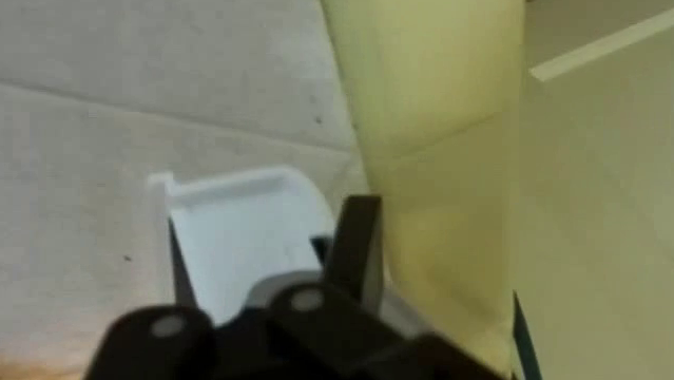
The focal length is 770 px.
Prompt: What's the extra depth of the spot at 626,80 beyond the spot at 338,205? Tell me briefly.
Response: I'd say 53.6 cm.

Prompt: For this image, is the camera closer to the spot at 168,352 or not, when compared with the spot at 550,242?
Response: yes

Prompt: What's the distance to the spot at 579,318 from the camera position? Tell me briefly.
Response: 59.5 cm.

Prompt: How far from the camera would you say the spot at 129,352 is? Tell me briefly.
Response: About 10.8 cm from the camera.

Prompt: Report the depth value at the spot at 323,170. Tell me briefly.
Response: The depth is 22.8 cm.

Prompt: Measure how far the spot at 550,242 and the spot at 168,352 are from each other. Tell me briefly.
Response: It's about 57.7 cm.

